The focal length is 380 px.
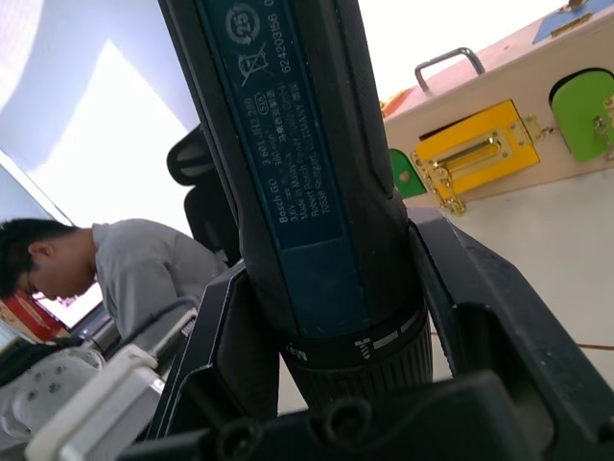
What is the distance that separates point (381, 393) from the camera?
0.262 ft

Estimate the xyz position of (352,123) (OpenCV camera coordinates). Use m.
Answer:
(0.007, -0.017, 0.061)

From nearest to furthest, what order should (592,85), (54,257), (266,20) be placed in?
(266,20), (592,85), (54,257)

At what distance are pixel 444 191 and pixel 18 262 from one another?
3.202ft

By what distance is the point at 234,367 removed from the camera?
0.210 feet

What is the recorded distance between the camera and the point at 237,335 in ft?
0.224

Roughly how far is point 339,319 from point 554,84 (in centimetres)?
32.5

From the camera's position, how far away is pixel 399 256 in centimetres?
7.2

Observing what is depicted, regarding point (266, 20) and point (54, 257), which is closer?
point (266, 20)

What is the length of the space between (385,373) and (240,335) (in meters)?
0.032

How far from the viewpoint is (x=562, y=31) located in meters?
0.292

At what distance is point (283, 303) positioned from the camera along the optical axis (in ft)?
0.240

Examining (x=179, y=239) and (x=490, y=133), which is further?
(x=179, y=239)

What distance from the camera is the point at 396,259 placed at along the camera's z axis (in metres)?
0.072

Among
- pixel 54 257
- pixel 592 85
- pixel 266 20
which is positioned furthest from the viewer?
pixel 54 257

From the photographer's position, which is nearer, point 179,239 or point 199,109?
point 199,109

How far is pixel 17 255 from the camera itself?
884 mm

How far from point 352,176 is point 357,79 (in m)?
0.016

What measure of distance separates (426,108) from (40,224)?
3.132 ft

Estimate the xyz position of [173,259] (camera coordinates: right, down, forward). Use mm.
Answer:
(-320, 77, 886)

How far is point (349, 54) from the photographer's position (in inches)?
2.37

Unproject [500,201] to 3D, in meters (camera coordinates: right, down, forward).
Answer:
(0.200, -0.027, 0.391)
